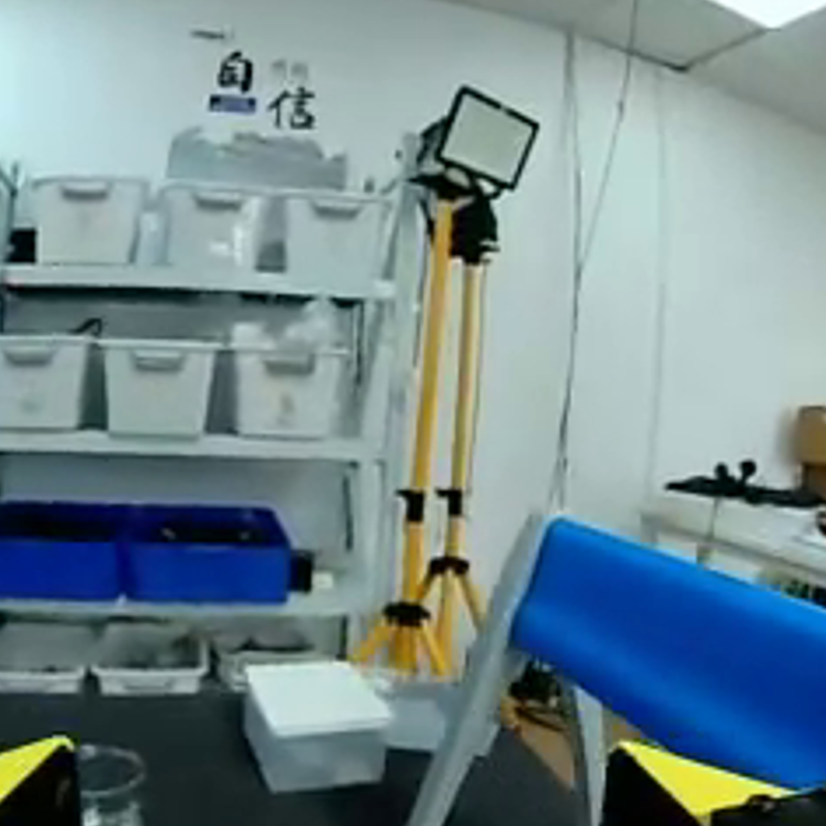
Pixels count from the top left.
Query: depth of the white box at (159, 376)
Reply in plain English.
Result: I'd estimate 5.6 ft.
Query: I'm wondering whether the white box at (159, 376) is less wide than 1.3 ft.
Result: Yes.
